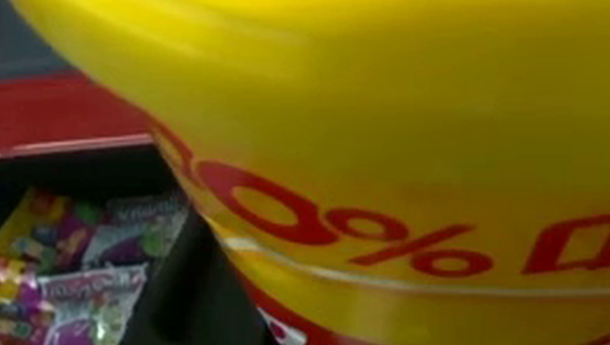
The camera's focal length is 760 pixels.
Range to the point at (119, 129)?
About 39.7 centimetres.
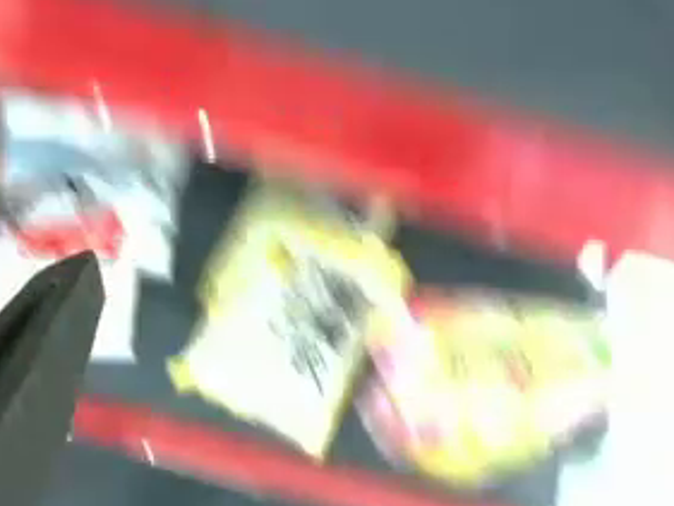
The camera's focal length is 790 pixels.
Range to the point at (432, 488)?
About 64.1 centimetres.
